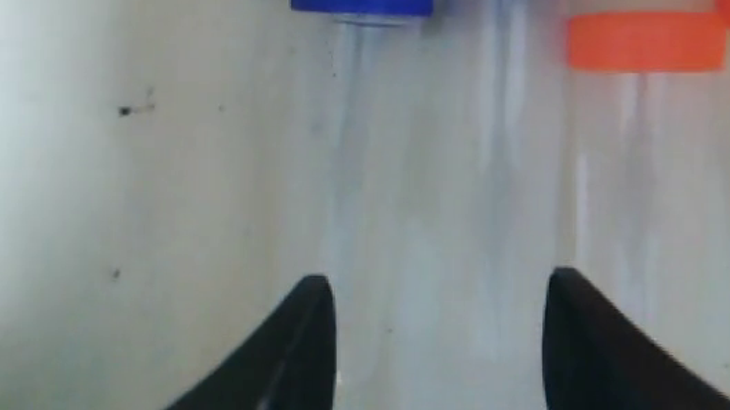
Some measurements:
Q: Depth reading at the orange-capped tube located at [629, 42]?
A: Close to 163 millimeters.
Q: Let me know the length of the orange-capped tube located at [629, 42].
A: around 38 millimeters
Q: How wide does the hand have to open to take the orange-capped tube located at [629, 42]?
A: Looks like 14 millimeters.
